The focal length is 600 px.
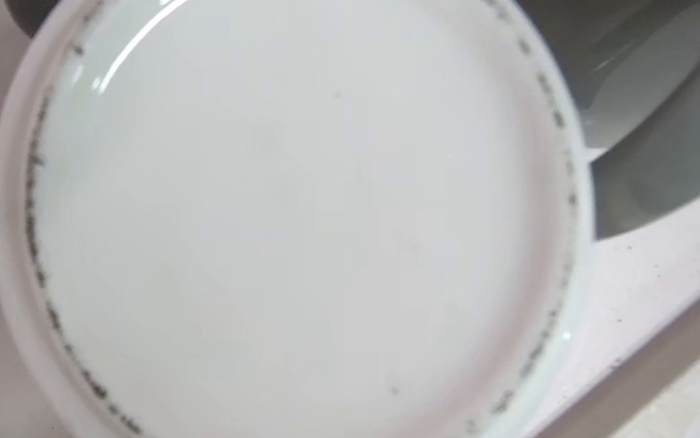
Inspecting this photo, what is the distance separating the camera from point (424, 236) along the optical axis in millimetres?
78

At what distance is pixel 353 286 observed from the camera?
75 millimetres

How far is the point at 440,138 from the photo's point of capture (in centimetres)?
8.0

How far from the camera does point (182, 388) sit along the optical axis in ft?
0.23

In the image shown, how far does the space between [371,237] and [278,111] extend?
19 millimetres

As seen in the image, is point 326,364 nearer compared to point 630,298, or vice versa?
point 326,364

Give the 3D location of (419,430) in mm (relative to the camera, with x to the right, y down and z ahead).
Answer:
(8, 25, 75)

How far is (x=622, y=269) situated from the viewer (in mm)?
175

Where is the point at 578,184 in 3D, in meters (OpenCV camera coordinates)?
(0.028, -0.004, 0.083)

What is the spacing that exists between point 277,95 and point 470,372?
4.0 centimetres

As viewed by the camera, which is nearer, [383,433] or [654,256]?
[383,433]

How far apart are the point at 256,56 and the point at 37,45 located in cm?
2.8

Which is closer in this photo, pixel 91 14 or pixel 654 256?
pixel 91 14

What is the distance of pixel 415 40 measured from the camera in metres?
0.08

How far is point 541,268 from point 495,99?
0.068 ft

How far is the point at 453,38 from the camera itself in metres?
0.08

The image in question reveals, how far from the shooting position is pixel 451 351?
0.254 feet

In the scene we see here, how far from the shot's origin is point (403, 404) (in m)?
0.07

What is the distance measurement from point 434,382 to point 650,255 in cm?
12.2

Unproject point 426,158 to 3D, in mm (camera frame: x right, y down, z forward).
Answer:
(9, -7, 79)
